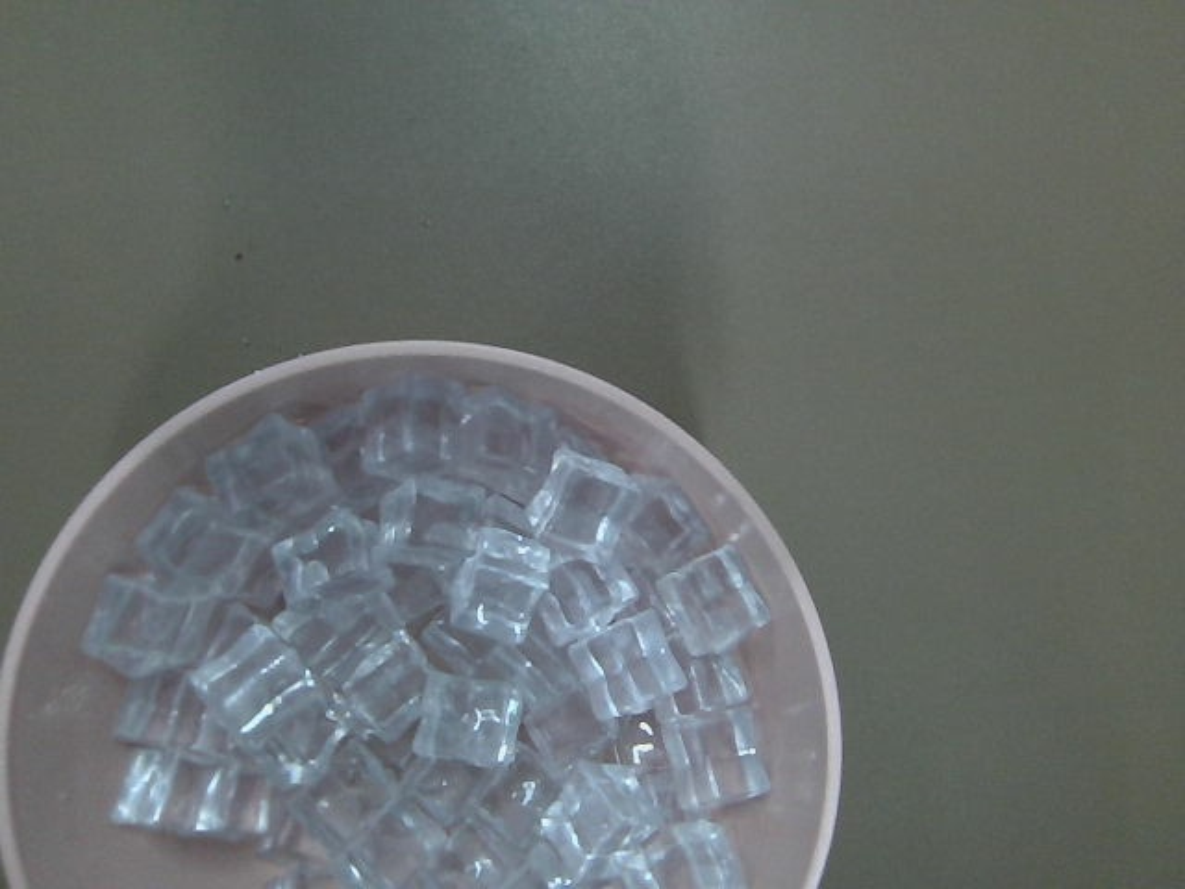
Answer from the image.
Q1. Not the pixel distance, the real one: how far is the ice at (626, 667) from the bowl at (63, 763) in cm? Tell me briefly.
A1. Estimated: 14.3 cm.

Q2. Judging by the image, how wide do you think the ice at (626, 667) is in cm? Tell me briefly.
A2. Approximately 2.6 cm.

